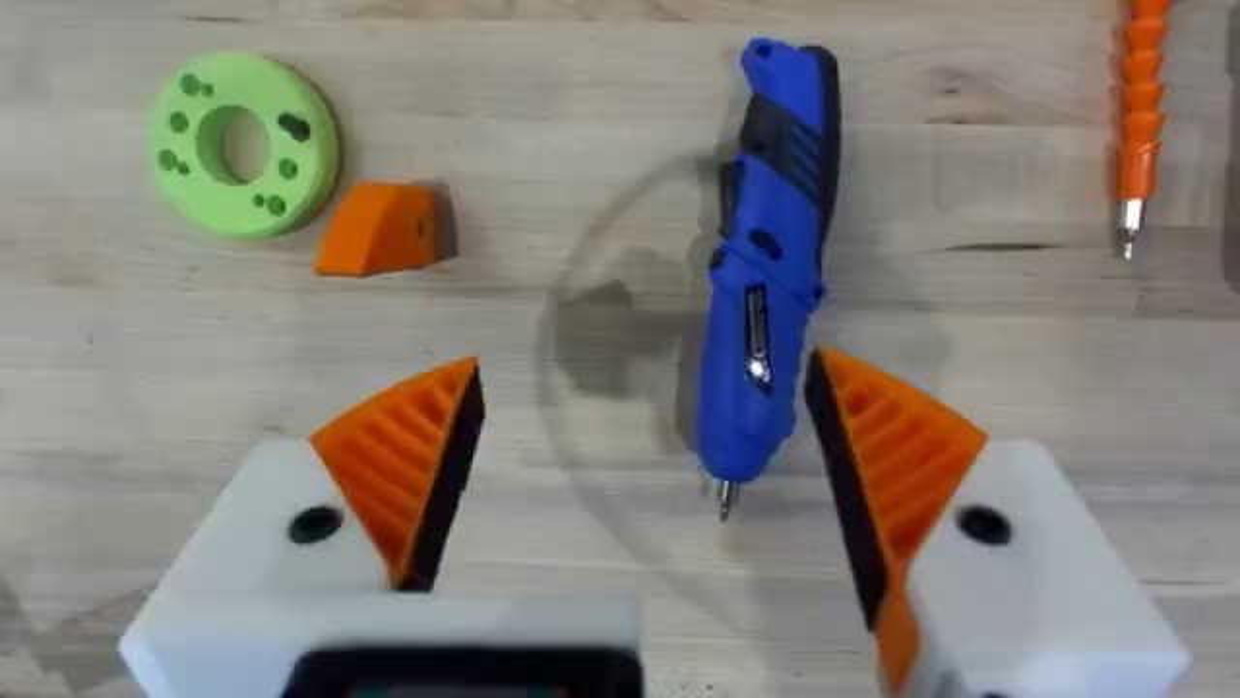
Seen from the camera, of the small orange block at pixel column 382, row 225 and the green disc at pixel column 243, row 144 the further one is the green disc.
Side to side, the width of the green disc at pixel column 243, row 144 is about 93mm.
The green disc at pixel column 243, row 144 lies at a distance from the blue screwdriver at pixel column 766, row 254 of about 270mm.
